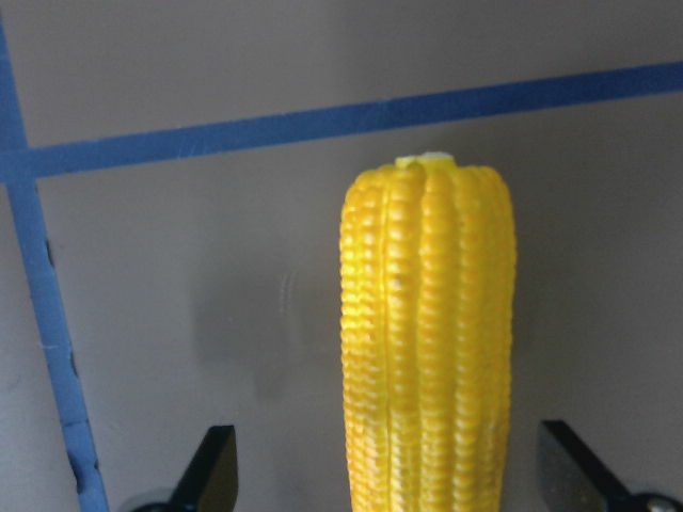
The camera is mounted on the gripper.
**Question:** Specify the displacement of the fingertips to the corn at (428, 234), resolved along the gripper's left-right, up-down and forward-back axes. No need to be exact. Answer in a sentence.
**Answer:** From the current fingertip position, the corn is reached by moving 1 cm right, 7 cm up and 3 cm back.

